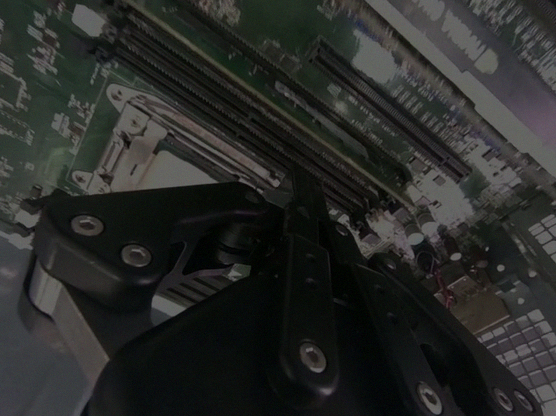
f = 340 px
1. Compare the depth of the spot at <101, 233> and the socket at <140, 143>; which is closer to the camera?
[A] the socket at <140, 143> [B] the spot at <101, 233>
B
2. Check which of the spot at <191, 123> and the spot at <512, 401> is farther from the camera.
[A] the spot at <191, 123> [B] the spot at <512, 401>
A
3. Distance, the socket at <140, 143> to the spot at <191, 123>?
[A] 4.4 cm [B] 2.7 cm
B
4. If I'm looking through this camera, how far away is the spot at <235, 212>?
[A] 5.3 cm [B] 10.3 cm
B
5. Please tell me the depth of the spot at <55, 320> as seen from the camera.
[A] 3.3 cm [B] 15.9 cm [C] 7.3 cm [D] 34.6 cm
C
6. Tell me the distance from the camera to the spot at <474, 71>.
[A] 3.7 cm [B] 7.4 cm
B
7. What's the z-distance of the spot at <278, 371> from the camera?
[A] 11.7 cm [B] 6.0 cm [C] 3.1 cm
B
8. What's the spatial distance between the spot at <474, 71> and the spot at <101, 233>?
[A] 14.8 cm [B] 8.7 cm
B
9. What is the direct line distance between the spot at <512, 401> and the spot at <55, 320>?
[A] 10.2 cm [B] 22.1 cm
A
